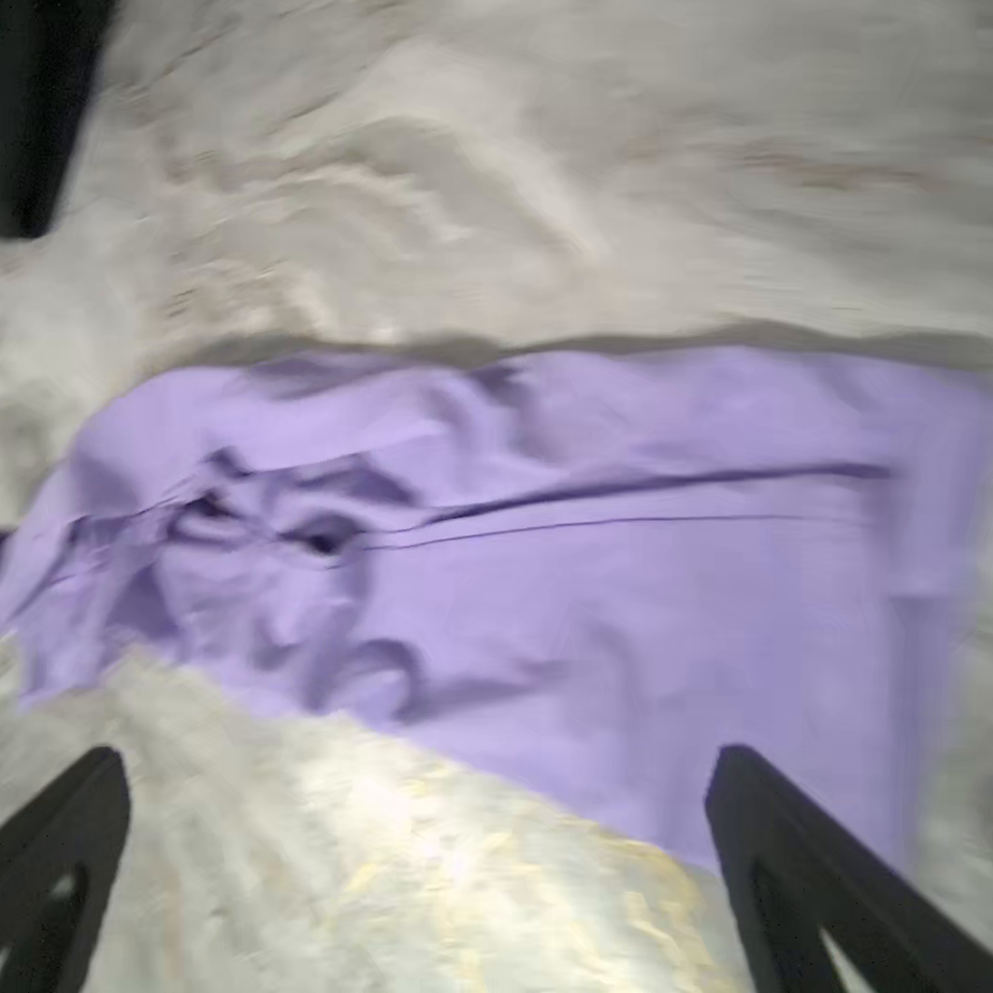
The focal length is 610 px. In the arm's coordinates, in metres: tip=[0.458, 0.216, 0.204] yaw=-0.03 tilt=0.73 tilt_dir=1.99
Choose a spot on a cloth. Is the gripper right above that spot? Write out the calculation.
Cloth: pixel (590, 567)
Where the gripper would land: (585, 639)
Gap right in the image ≈ 0.003 m
Gap up in the image ≈ 0.030 m
Image right, in the arm's axes = (cos(yaw), sin(yaw)) = (cos(-0.03), sin(-0.03)) = (1.000, -0.030)
Image up, in the arm's axes = (-sin(yaw), cos(yaw)) = (0.030, 1.000)
Move = gap right * image right + gap up * image up = 0.003 * (1.000, -0.030) + 0.030 * (0.030, 1.000) = (0.004, 0.030) m
Target = tip + move = (0.458, 0.216) + (0.004, 0.030) = (0.462, 0.246) m
Distance to move = sqrt(0.004^2 + 0.030^2) = 0.030 m
Lined up (within 0.02 m)? 0.030 >= 0.02, so no
